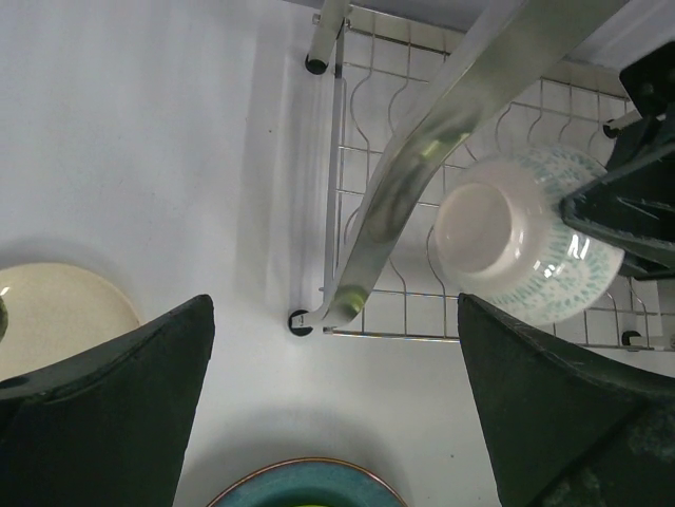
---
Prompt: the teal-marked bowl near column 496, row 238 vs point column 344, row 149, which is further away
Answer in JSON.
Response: {"answer": "point column 344, row 149"}

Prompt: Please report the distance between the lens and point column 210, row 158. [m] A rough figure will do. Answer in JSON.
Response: {"answer_m": 0.38}

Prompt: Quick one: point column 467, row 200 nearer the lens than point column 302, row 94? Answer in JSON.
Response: {"answer": true}

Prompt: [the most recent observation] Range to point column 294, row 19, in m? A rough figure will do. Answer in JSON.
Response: {"answer_m": 0.43}

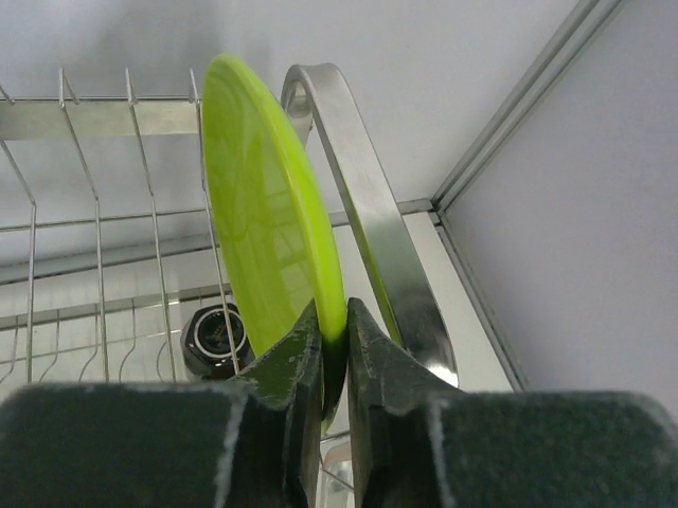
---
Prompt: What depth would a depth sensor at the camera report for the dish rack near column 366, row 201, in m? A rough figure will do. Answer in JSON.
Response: {"answer_m": 0.17}

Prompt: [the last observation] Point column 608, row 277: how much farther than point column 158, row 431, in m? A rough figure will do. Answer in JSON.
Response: {"answer_m": 0.48}

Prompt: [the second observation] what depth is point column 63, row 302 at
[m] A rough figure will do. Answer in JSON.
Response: {"answer_m": 0.51}

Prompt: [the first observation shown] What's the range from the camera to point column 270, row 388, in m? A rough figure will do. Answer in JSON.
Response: {"answer_m": 0.36}

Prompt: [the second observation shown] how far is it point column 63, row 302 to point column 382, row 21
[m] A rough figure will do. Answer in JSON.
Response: {"answer_m": 0.49}

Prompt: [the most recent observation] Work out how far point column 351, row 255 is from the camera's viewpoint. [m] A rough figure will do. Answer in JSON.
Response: {"answer_m": 0.65}

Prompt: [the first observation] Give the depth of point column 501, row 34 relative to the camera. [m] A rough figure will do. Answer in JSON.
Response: {"answer_m": 0.09}

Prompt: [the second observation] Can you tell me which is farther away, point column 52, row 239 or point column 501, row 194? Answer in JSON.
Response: {"answer": "point column 501, row 194"}

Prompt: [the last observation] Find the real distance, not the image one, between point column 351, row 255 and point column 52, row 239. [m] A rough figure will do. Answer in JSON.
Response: {"answer_m": 0.40}

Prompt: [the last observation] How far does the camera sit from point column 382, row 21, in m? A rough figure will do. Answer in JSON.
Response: {"answer_m": 0.39}

